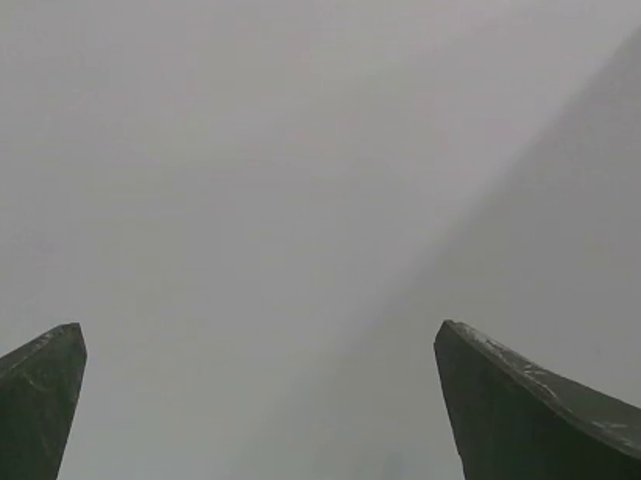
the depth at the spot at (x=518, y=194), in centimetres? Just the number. 87
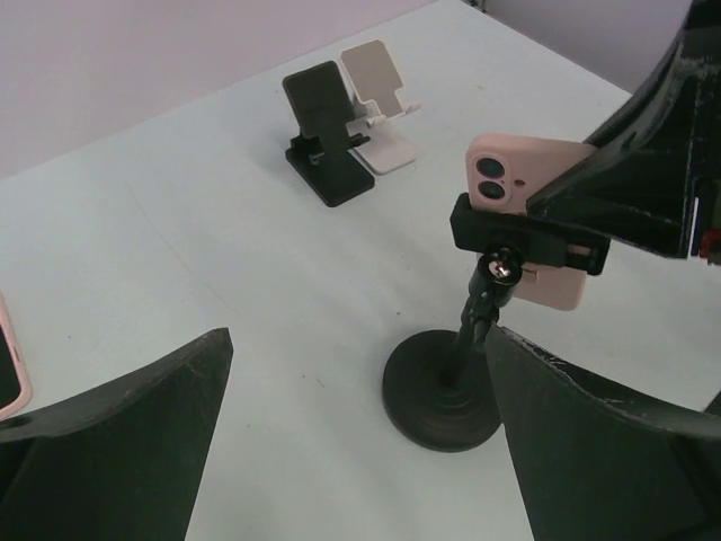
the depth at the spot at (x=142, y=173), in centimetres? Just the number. 56
